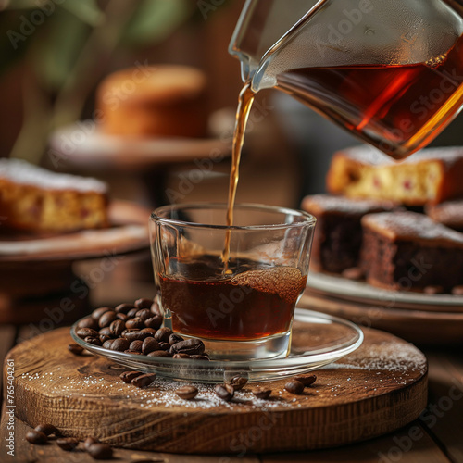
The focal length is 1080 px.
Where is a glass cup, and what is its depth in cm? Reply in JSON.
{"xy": [235, 283], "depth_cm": 51.7}
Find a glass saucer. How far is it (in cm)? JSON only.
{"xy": [301, 358], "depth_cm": 50.6}
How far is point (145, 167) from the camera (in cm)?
96.2
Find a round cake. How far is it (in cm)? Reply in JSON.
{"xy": [154, 102], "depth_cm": 106.7}
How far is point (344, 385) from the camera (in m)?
0.51
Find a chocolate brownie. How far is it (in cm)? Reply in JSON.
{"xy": [338, 230], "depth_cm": 75.3}
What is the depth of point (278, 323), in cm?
53.1
